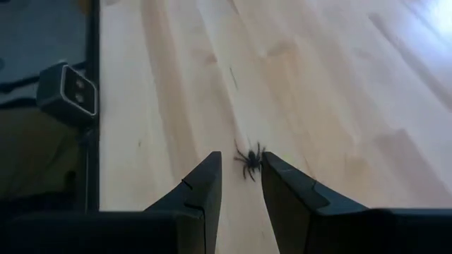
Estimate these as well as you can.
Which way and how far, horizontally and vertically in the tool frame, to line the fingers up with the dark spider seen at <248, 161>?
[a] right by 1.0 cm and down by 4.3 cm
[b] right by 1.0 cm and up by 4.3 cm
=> a
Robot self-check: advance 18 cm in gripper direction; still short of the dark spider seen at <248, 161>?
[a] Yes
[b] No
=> b
